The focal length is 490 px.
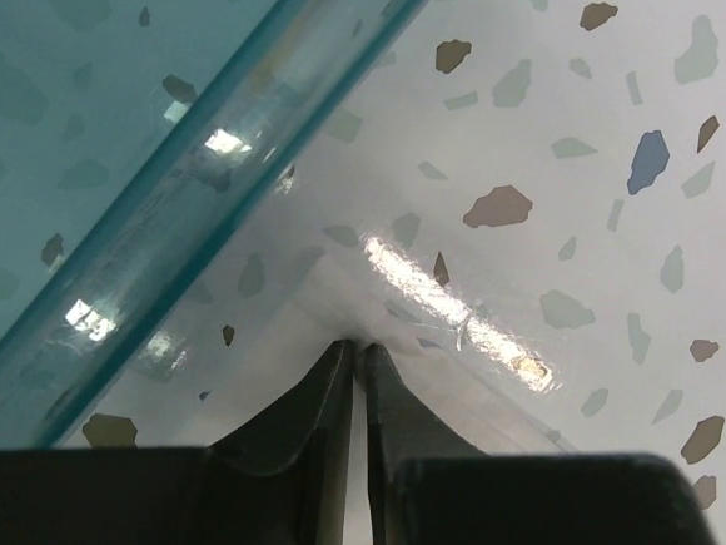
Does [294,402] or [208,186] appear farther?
[208,186]

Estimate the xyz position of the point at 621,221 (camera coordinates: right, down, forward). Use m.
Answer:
(0.086, -0.017, 0.158)

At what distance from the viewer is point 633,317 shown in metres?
0.163

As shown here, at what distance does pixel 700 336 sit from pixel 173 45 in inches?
7.70

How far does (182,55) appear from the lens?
0.461 feet

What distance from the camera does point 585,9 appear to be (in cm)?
14.8

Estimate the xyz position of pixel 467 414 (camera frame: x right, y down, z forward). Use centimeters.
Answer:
(3.5, 4.7, 16.2)

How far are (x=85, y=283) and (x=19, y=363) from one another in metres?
0.032

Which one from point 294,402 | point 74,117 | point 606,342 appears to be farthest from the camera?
point 606,342

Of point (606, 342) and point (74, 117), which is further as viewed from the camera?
point (606, 342)

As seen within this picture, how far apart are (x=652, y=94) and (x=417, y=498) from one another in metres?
0.169

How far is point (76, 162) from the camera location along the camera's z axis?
14.2 cm

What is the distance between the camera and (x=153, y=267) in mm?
148

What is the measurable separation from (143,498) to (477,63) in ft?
0.488

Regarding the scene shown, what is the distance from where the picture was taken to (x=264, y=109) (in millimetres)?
144

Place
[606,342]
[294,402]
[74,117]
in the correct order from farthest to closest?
[606,342]
[74,117]
[294,402]

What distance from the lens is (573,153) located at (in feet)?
0.505

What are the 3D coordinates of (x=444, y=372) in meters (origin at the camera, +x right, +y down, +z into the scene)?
(0.027, 0.033, 0.160)

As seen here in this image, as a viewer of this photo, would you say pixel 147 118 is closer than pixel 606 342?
Yes

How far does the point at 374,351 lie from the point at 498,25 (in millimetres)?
105

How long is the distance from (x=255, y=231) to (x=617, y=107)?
0.400 feet

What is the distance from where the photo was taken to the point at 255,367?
154 mm

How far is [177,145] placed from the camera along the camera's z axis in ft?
0.471
